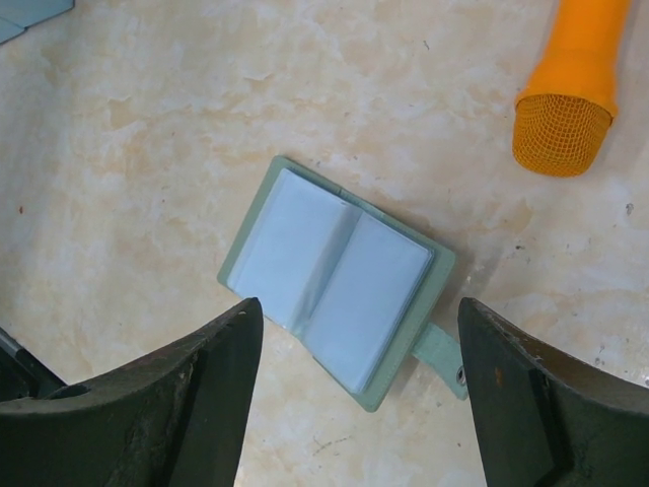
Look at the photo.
Question: How far forward of the tool tip is the orange cylinder seen at 564,101, along the tool axis? Report lengths in inches. Answer in JSON.
Answer: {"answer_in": 4.1}

Question: Does the orange cylinder seen at 564,101 lie left or right of the jaws? Answer in JSON.
Answer: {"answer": "right"}

